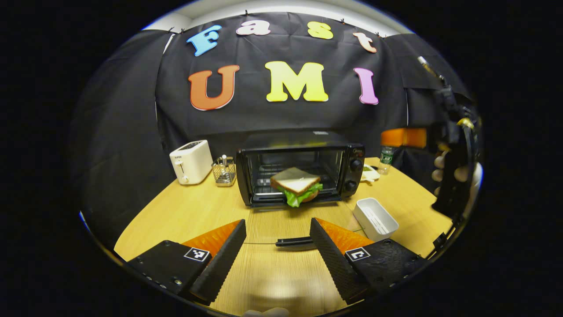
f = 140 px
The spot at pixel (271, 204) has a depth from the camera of 36 cm.
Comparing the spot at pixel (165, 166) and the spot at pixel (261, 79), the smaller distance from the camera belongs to the spot at pixel (261, 79).
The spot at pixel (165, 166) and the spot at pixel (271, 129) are 72 cm apart.
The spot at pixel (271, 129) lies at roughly 68 cm from the camera.
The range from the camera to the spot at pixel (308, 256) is 22 cm.
